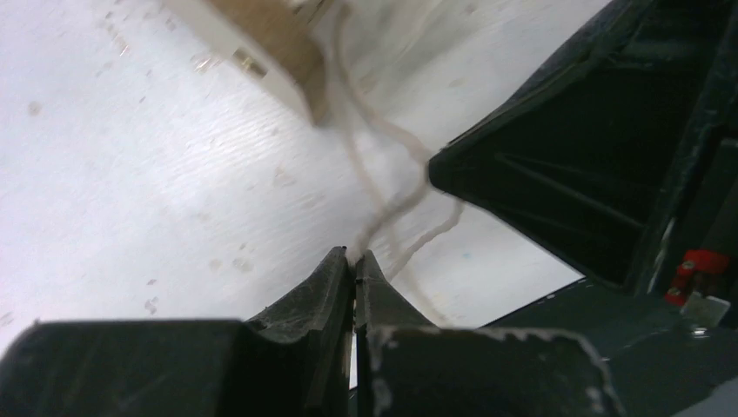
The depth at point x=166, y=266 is 230 millimetres.
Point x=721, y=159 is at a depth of 74 millimetres.
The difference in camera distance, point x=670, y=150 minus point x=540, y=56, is -151 millimetres.
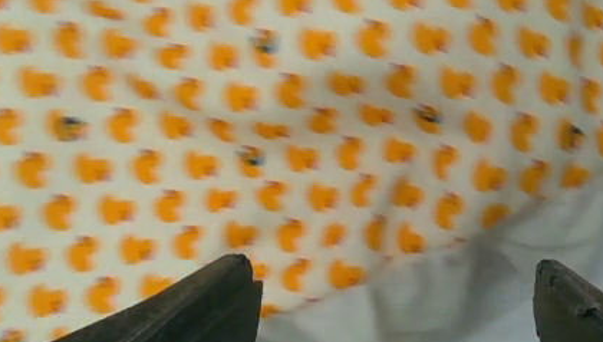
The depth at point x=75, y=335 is 101 millimetres.
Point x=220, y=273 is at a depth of 131 millimetres.
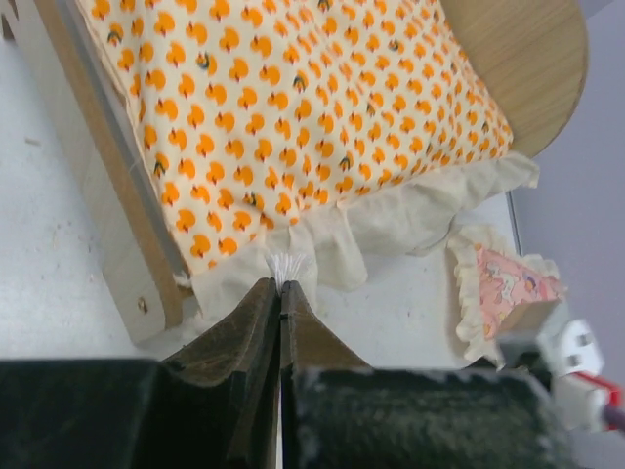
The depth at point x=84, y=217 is 383 millimetres.
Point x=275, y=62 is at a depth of 320 millimetres.
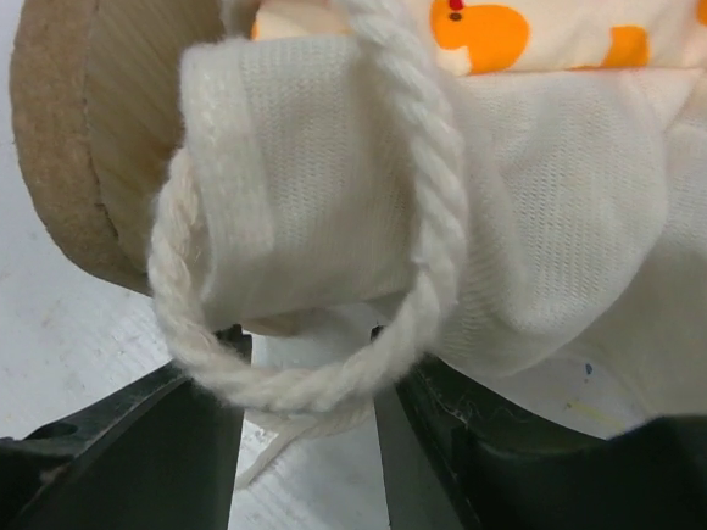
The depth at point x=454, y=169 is 74 millimetres.
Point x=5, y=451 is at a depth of 36 millimetres.
